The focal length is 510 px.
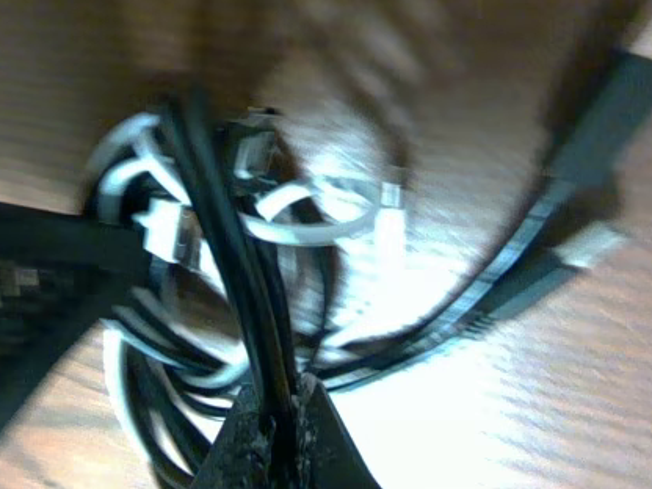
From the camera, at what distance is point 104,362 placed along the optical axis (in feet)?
0.594

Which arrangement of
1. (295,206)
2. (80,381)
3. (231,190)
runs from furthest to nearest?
(80,381)
(295,206)
(231,190)

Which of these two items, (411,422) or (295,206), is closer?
(295,206)

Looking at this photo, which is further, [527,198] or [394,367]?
[394,367]

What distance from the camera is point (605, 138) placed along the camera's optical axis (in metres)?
0.120

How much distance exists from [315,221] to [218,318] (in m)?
0.046

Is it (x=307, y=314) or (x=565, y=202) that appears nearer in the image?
(x=565, y=202)

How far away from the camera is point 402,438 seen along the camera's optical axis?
0.539 feet

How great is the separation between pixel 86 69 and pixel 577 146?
0.431ft

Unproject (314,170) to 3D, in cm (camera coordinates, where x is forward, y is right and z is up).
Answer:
(13.9, -0.4, 2.0)

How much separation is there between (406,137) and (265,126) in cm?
3.7

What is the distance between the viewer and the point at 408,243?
0.463ft

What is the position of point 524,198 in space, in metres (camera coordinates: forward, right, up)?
(0.131, 0.048, 0.011)

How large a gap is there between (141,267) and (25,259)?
0.038 meters

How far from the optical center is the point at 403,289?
14.6cm

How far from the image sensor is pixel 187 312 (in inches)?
6.22

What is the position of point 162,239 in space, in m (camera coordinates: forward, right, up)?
(0.133, -0.044, 0.001)

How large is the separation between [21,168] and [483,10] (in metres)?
0.145

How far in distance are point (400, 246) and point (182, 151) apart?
0.064 m

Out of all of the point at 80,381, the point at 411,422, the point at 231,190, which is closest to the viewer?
the point at 231,190

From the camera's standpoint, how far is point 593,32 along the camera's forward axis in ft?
0.381

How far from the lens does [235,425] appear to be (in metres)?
0.076

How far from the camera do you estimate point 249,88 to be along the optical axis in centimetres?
13.5
